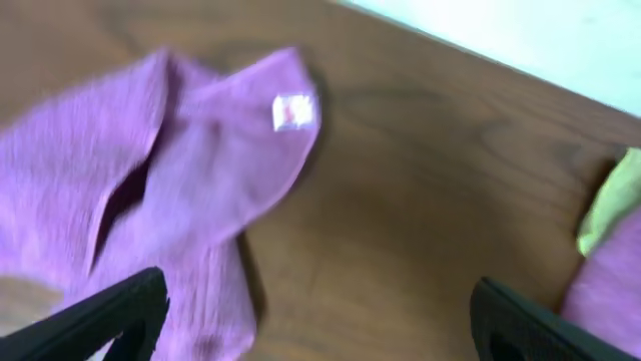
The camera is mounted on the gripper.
**Tell me the horizontal and vertical moves to align the end effector with the tag. Use metres. Just the number. Count right and up as positive.**
[-0.021, 0.011]

**Looking down the gripper's axis, how far ahead of the tips is the tag, in metres? Just the number.**
0.195

